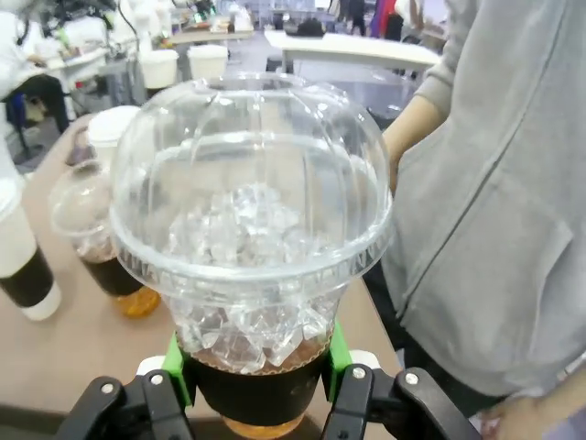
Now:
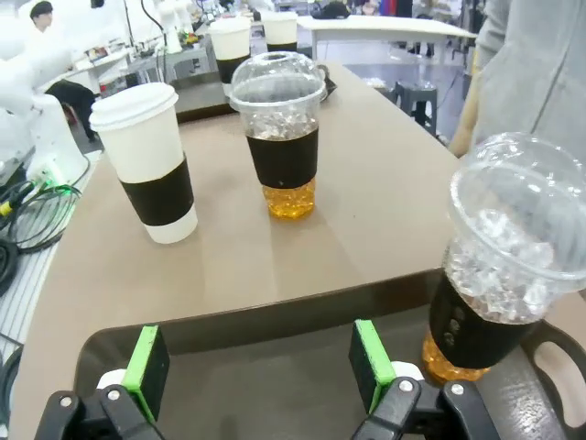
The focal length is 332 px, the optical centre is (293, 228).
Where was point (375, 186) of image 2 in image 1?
hidden
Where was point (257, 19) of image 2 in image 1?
[231, 32]
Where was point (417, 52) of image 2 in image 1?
[402, 74]
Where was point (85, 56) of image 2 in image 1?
[58, 55]
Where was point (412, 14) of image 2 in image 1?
[401, 35]
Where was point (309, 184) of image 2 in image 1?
[141, 290]
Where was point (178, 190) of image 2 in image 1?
[31, 282]
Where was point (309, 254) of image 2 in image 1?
[136, 359]
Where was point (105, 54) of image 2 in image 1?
[79, 55]
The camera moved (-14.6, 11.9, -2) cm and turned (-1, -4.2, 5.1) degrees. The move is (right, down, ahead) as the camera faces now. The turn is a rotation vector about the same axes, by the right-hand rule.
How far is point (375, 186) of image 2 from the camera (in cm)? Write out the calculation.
Same point in image 1: hidden, so can't triangulate
Depth ≈ 41.7 cm
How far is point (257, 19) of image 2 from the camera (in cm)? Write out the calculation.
Same point in image 1: (231, 32)
Lens distortion: too large to triangulate
Depth ≈ 194.8 cm
